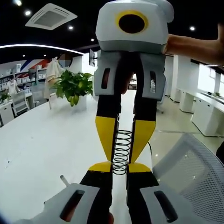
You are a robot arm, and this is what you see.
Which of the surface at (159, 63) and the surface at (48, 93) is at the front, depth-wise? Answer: the surface at (159, 63)
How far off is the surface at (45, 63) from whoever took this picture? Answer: 14.4 feet
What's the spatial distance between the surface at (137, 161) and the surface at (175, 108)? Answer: 12.4 feet
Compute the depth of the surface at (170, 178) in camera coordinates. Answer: 0.7 feet
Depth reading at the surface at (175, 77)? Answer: 12.4 feet
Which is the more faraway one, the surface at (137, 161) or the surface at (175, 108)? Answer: the surface at (175, 108)
